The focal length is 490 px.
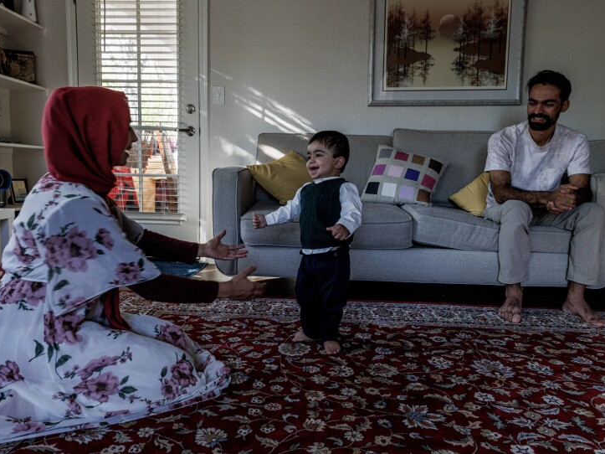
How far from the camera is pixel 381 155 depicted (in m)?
2.99

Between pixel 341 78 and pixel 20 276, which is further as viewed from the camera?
pixel 341 78

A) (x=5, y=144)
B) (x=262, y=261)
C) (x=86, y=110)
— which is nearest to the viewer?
(x=86, y=110)

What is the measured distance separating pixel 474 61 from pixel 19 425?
323 centimetres

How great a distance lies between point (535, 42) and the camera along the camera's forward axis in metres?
3.28

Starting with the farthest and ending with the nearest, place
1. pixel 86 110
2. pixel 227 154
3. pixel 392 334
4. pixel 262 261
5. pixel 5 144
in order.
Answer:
1. pixel 227 154
2. pixel 5 144
3. pixel 262 261
4. pixel 392 334
5. pixel 86 110

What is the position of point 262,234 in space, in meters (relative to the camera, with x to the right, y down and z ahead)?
(-0.20, 0.04, 2.42)

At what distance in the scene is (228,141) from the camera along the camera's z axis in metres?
3.50

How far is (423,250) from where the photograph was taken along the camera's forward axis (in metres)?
2.47

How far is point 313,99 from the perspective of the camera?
3420 millimetres

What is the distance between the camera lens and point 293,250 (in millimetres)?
2448

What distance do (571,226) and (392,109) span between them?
4.75 feet

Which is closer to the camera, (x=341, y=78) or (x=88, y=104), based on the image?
(x=88, y=104)

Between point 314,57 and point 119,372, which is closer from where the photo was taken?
point 119,372

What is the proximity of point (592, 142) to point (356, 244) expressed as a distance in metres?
1.75

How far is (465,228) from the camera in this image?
243cm

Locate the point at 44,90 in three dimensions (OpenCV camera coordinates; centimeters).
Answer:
(-184, -97, 339)

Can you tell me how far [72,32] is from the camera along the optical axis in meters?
3.47

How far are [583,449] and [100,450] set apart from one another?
1.15 m

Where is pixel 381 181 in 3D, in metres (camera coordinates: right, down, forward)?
(0.46, -0.27, 2.86)

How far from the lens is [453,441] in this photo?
1.21 m

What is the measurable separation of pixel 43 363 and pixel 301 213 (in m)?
1.01

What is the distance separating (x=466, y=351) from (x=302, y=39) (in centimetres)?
243
